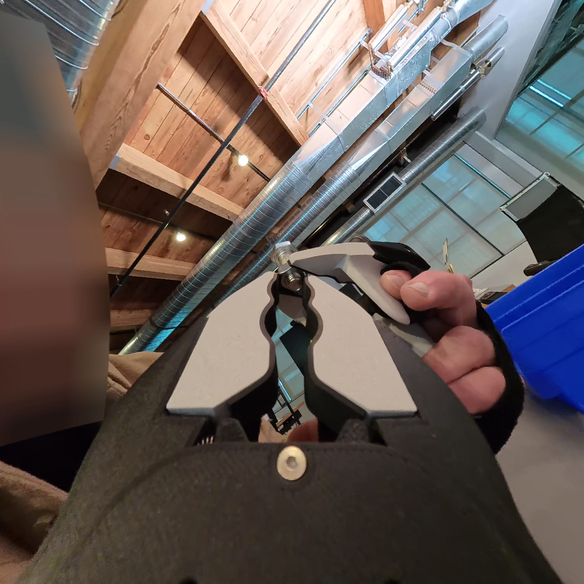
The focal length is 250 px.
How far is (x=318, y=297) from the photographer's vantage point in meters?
0.108

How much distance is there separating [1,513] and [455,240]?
5585mm

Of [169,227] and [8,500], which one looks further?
[169,227]

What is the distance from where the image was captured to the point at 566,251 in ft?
3.191

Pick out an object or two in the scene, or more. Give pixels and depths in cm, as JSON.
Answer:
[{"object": "nut", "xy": [288, 271], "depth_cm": 13.8}]

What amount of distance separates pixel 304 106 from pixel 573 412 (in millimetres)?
3538

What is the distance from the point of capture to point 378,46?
235.9 centimetres

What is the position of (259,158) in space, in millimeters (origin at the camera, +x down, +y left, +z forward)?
(-1719, 416, 3144)

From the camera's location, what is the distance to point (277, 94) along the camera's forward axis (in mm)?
2292

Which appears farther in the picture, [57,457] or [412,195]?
[412,195]

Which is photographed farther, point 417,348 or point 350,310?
point 417,348

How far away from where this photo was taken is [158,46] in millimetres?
1431

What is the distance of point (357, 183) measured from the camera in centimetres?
350.3

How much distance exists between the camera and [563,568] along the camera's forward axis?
0.147 meters

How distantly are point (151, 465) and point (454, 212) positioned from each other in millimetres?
5711

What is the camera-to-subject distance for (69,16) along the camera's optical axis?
1046 millimetres

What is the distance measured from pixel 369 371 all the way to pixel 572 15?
572.6cm

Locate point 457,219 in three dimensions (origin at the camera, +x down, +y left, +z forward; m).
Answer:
(-1.350, -3.090, 4.580)
